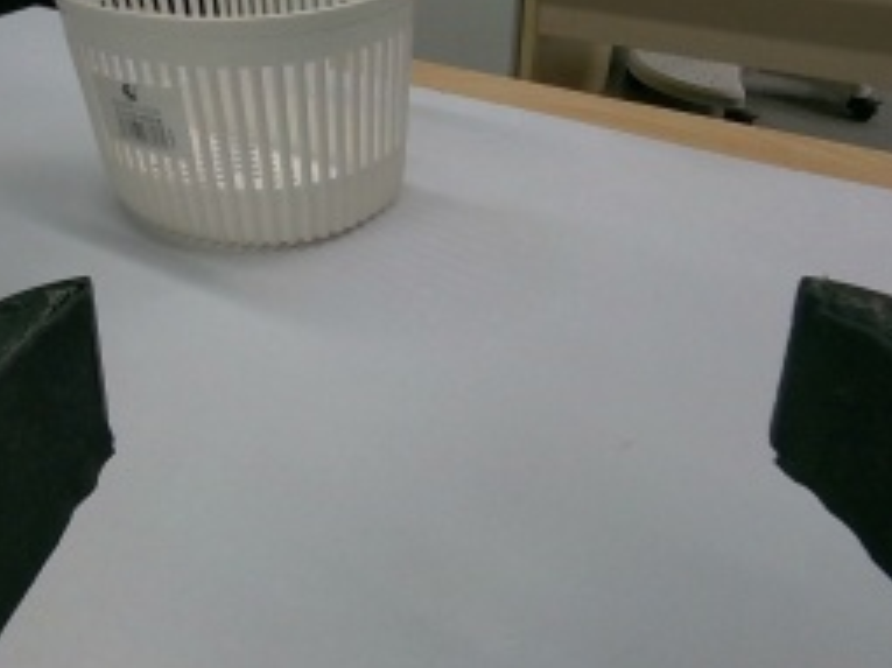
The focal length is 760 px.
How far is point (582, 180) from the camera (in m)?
0.376
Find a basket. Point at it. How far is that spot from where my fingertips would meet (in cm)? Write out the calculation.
Where the fingertips would meet: at (429, 306), depth ≈ 11.2 cm
Basket: at (236, 89), depth ≈ 28.2 cm
Forward = object depth - fingertip depth = 28.2 - 11.2 = 17.0 cm
Right of the fingertips ≈ -5.8 cm
Down from the fingertips ≈ -7.0 cm
Distance = √(forward² + right² + down²) = √(17.0² + (-5.8)² + (-7.0)²) = 19.3 cm
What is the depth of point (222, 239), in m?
0.324
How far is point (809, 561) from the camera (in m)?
0.197
